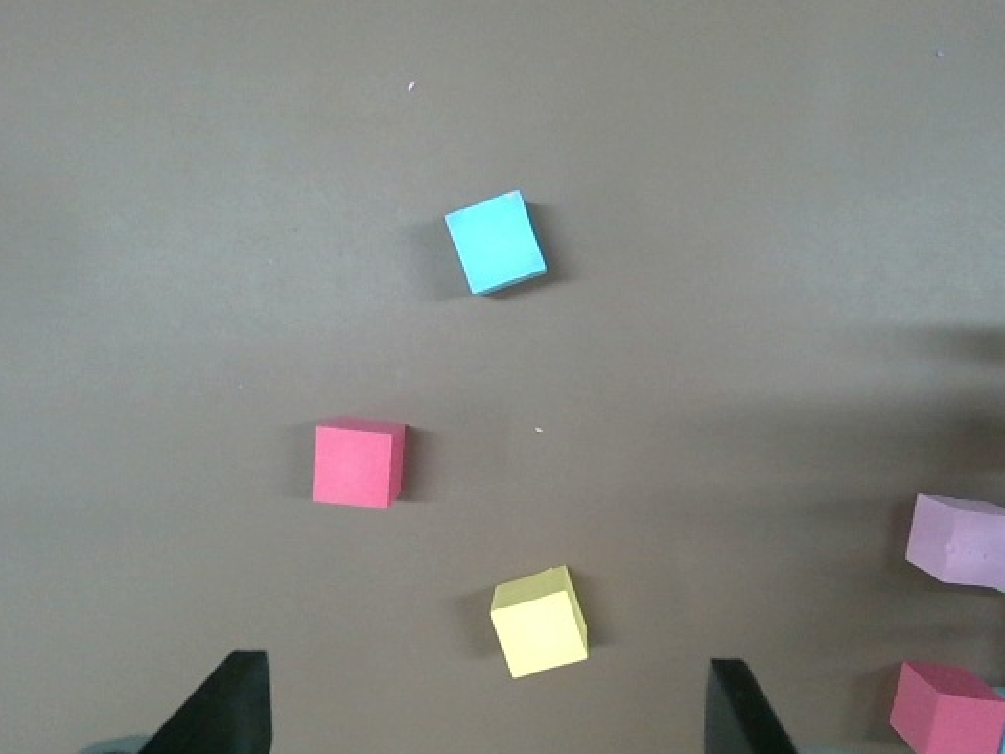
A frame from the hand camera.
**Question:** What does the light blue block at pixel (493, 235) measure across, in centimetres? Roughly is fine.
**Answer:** 6 centimetres

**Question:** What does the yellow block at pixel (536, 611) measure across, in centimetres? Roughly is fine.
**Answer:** 7 centimetres

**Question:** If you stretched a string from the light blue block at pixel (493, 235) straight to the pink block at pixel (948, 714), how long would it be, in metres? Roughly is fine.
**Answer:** 0.52 metres

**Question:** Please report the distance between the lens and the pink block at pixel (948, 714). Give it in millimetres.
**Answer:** 591 millimetres

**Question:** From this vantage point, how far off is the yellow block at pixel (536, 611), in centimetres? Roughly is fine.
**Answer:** 58 centimetres

